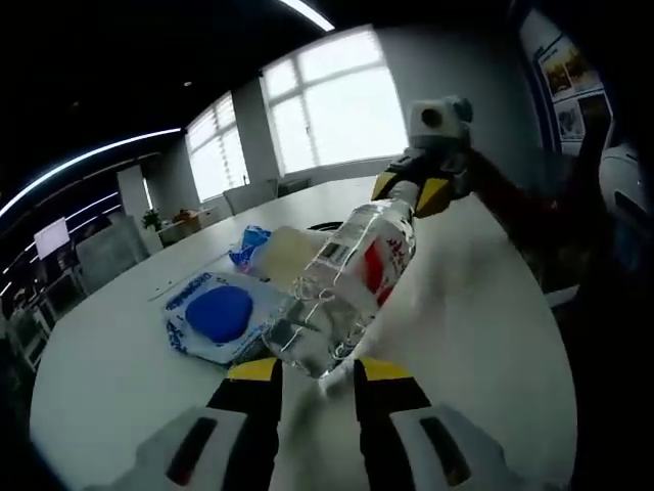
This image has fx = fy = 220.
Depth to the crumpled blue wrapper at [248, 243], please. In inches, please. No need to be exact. Looks like 15 in.
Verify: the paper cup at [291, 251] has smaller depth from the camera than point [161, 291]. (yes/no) Yes
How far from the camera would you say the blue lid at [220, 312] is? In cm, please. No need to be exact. Maybe 22 cm.
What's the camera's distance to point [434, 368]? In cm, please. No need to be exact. Approximately 12 cm.
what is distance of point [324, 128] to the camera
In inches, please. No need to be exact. 92 in, roughly.
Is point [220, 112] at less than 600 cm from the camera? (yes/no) Yes
